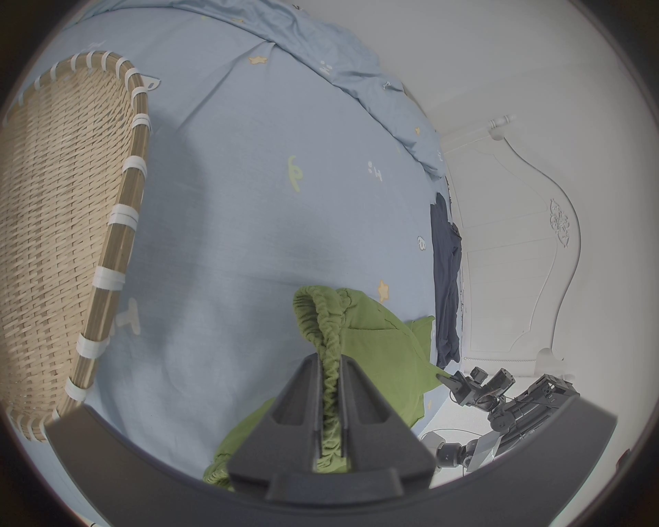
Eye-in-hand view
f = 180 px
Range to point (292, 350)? 17.3 centimetres
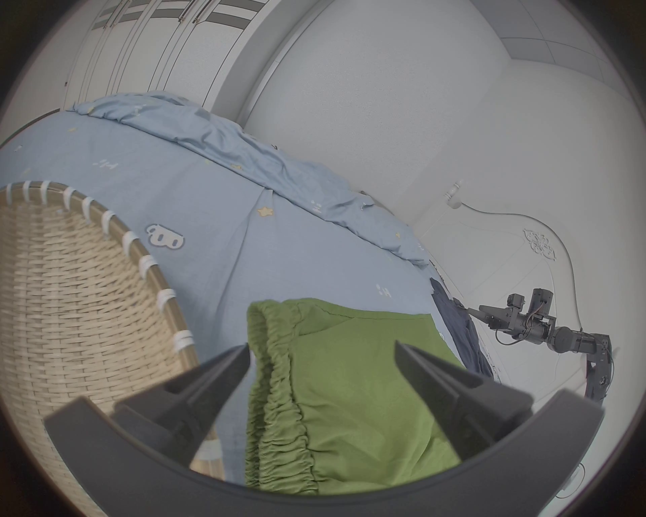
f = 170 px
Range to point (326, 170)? 66.5 centimetres
